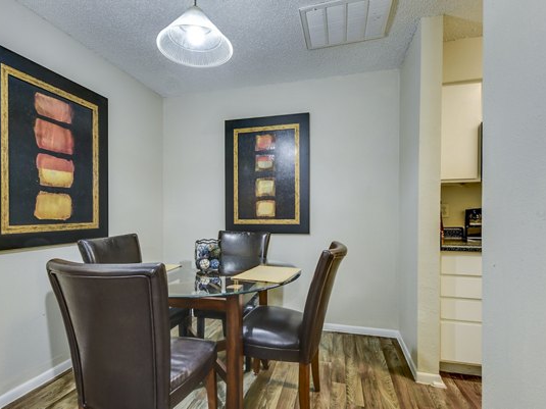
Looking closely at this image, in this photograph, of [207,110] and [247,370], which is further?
[207,110]

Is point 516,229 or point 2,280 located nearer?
point 516,229

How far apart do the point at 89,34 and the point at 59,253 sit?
1655 mm

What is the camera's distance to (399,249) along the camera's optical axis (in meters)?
2.70

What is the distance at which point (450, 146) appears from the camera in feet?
7.37

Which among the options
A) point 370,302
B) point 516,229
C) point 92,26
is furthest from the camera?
point 370,302

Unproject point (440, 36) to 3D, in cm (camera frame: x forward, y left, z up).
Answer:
(202, -115, 116)

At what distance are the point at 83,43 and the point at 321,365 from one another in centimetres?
314

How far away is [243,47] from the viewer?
91.9 inches

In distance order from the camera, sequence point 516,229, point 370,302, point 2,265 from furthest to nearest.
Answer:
point 370,302 > point 2,265 > point 516,229

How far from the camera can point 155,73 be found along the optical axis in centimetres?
276

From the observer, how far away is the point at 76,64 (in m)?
2.20

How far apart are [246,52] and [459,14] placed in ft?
5.09

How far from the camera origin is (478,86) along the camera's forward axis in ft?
7.27

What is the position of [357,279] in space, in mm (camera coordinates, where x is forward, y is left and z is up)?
(2813, -817, -733)

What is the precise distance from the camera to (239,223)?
307 cm

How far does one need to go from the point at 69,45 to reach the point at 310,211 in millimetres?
2456

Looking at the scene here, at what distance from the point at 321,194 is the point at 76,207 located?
2141mm

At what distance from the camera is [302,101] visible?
2961 mm

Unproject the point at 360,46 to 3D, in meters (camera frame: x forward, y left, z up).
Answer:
(2.36, -0.71, 1.29)

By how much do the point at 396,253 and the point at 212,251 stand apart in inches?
68.8

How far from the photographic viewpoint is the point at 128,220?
2.75 metres

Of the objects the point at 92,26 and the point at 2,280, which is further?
the point at 92,26
